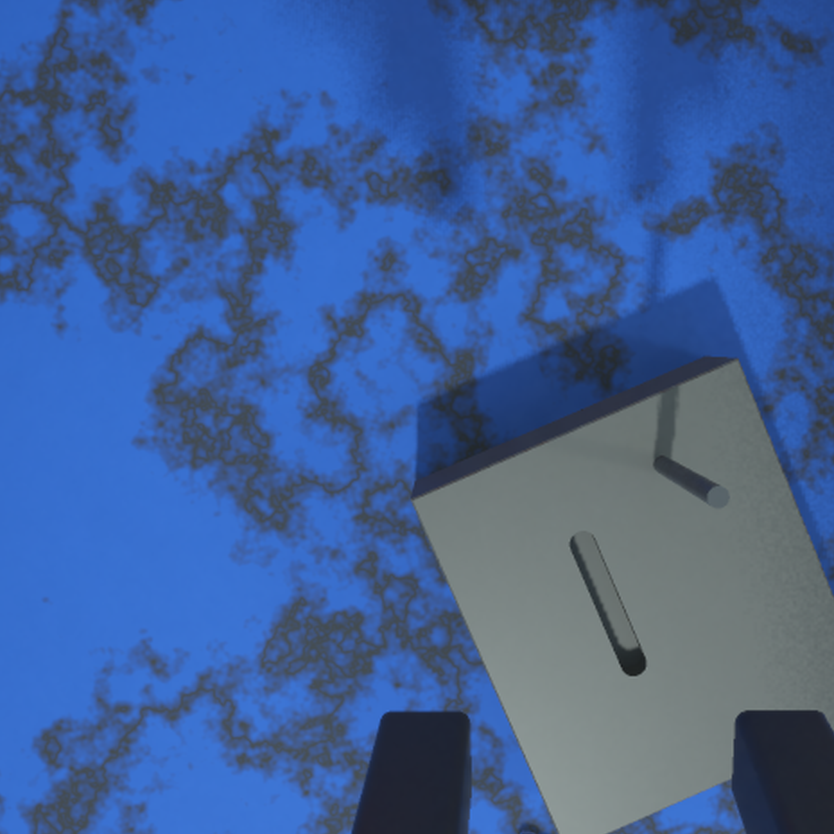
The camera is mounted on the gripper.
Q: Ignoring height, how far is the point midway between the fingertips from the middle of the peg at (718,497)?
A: 4.1 cm
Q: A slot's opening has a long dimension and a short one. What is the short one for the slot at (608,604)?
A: 0.7 cm
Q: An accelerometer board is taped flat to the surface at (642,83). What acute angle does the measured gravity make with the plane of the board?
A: 90 deg
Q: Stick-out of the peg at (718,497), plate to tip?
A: 4.9 cm
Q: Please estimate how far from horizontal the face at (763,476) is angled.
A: 0 deg
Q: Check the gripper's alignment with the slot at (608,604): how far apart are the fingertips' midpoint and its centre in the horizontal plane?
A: 2.0 cm
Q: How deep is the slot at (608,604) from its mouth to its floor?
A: 0.7 cm
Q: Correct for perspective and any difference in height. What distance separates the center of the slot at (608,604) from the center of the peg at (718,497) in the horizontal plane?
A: 3.7 cm
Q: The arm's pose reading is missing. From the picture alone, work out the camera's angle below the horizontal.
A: 85 deg
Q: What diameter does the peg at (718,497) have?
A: 0.4 cm
